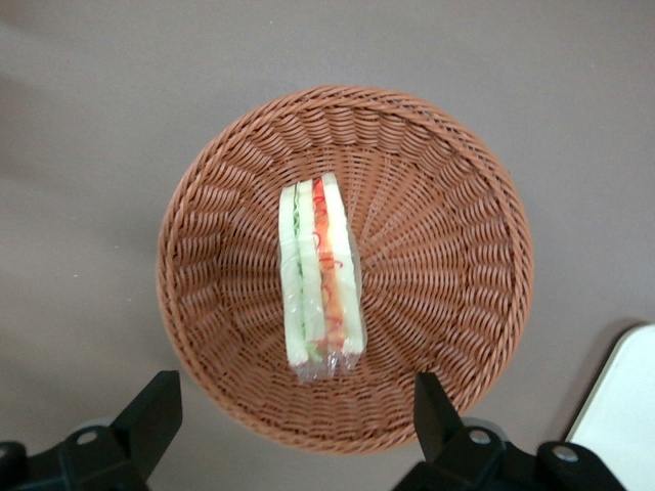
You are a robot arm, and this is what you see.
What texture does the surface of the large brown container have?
It has a woven, wicker-like texture with ridged strands.
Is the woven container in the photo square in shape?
No, it is round.
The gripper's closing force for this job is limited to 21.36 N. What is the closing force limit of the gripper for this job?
21.36 N
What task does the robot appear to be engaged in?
Picking or placing a food item
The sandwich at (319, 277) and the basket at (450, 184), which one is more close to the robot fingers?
The sandwich.
